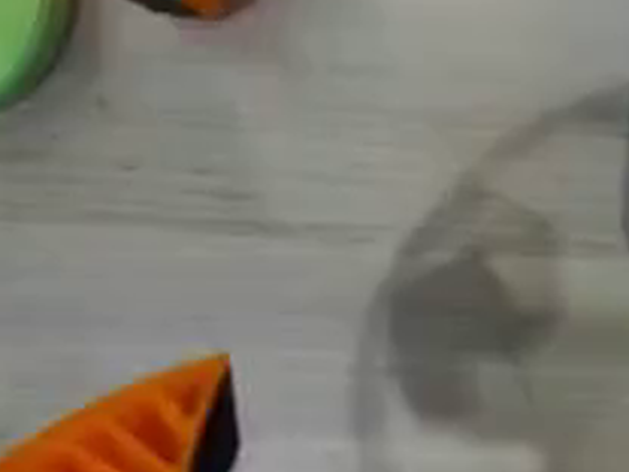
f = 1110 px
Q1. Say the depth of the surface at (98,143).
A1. 40.8 cm

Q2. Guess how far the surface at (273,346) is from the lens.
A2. 39.8 cm

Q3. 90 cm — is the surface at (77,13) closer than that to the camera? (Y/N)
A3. Y

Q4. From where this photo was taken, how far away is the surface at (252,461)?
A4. 40.1 cm

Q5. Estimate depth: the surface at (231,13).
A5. 39.6 cm

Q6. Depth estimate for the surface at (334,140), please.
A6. 39.0 cm

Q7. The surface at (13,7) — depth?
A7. 38.9 cm

